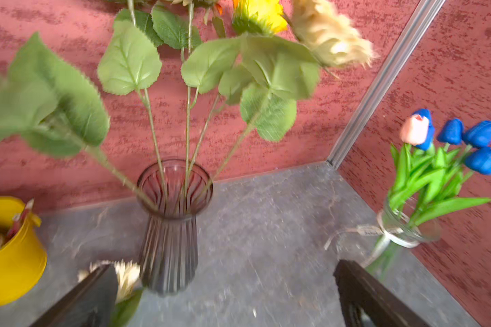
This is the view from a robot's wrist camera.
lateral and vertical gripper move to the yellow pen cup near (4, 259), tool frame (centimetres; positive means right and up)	[-29.1, -17.5]
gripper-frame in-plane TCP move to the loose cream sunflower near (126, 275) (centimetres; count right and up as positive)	[-15.2, -24.0]
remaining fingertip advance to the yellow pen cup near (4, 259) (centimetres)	14.3
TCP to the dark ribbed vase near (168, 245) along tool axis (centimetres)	16.4
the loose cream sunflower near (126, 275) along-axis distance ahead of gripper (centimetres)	16.6
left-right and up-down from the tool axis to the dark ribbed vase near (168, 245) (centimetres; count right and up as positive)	[-8.0, -17.6]
